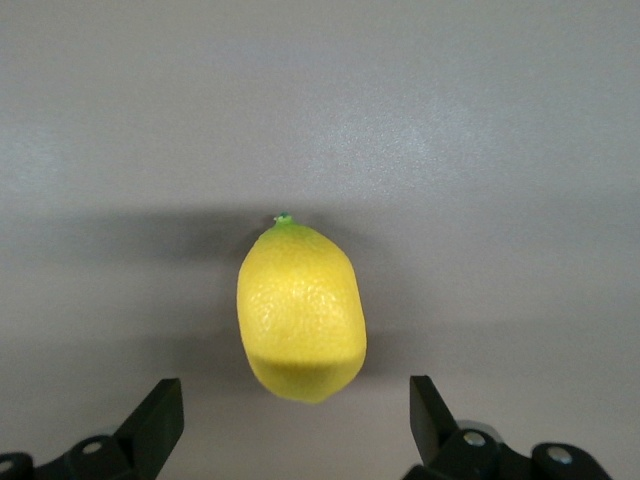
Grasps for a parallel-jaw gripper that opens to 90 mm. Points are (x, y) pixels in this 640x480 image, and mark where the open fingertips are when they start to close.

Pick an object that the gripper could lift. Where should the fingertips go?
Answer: [[222, 318], [379, 286]]

